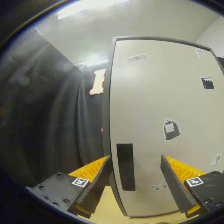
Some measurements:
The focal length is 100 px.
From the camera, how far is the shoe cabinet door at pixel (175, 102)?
15.3 centimeters
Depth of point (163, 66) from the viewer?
16.8 centimeters
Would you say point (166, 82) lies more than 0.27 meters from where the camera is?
no
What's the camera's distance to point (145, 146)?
15.4 centimeters
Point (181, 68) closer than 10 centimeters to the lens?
no
